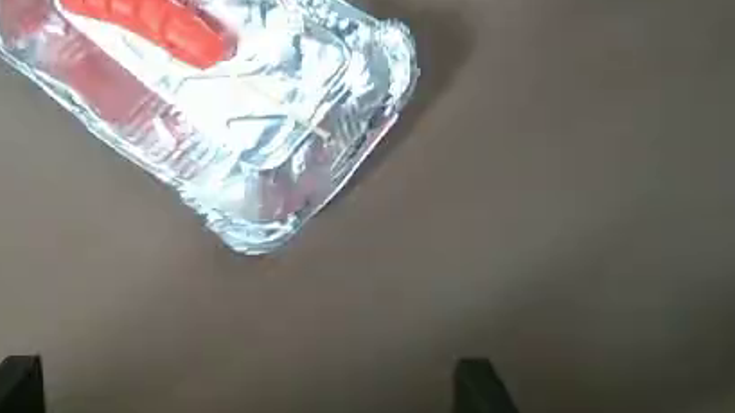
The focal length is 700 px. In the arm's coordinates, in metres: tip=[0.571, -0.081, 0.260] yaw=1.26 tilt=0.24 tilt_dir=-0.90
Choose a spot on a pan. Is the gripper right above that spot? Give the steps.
Pan: pixel (306, 87)
Going straight down, the gripper lands at: (342, 94)
Gap right in the picture ≈ -0.020 m
Gap up in the picture ≈ 0.001 m
Picture right, in the arm's axes = (cos(yaw), sin(yaw)) = (cos(1.26), sin(1.26)) = (0.306, 0.952)
Picture up, in the arm's axes = (-sin(yaw), cos(yaw)) = (-0.952, 0.306)
Move = gap right × picture right + gap up × picture up = -0.020 × (0.306, 0.952) + 0.001 × (-0.952, 0.306) = (-0.007, -0.019) m
Goal = tip + move = (0.571, -0.081) + (-0.007, -0.019) = (0.564, -0.100) m
Distance to move = √((-0.007)² + (-0.019)²) = 0.02025 m
Lined up (within 0.02 m)? 0.02025 ≥ 0.02, so no
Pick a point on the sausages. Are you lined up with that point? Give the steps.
Sausages: pixel (141, 20)
Going straight down, the gripper lands at: (342, 94)
Gap right in the picture ≈ -0.117 m
Gap up in the picture ≈ 0.037 m
Picture right, in the arm's axes = (cos(yaw), sin(yaw)) = (cos(1.26), sin(1.26)) = (0.306, 0.952)
Picture up, in the arm's axes = (-sin(yaw), cos(yaw)) = (-0.952, 0.306)
Move = gap right × picture right + gap up × picture up = -0.117 × (0.306, 0.952) + 0.037 × (-0.952, 0.306) = (-0.071, -0.100) m
Goal = tip + move = (0.571, -0.081) + (-0.071, -0.100) = (0.500, -0.181) m
Distance to move = √((-0.071)² + (-0.100)²) = 0.123 m
Lined up (within 0.02 m)? 0.123 ≥ 0.02, so no
